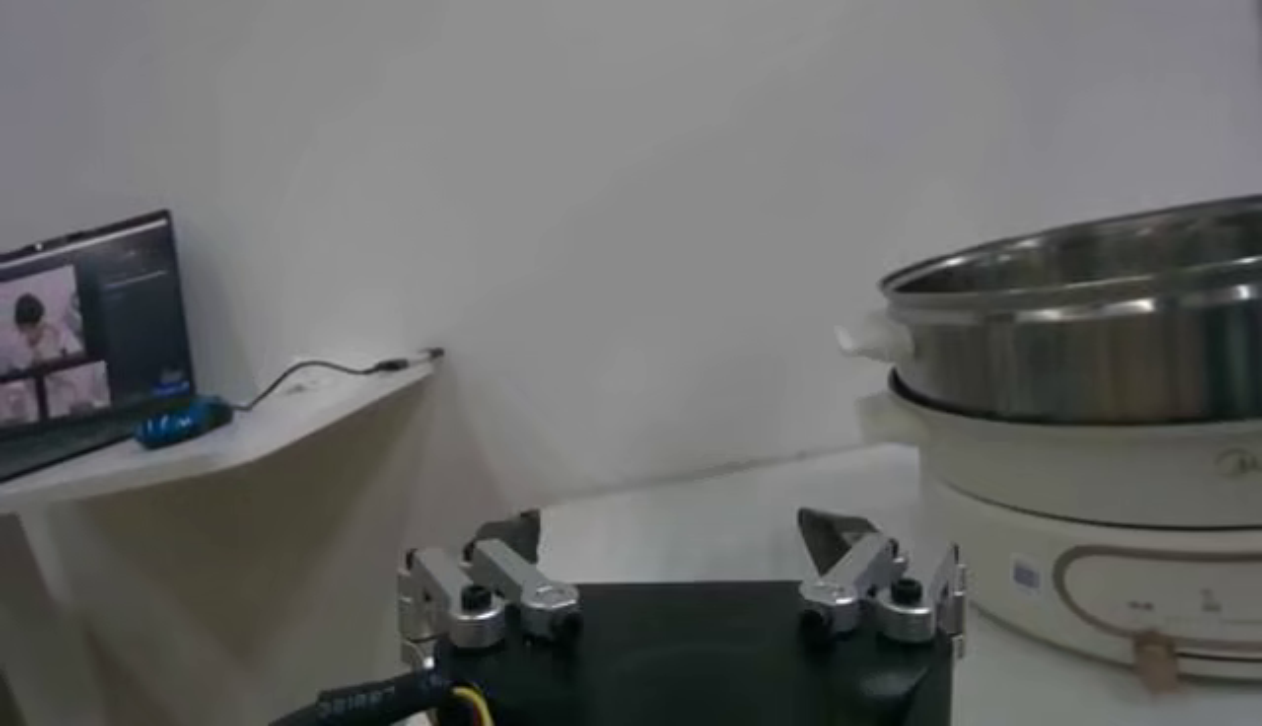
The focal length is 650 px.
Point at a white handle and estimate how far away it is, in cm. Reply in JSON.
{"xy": [874, 338], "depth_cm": 43.1}
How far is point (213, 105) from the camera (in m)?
0.790
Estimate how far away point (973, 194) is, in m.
0.689
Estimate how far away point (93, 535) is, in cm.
94.5
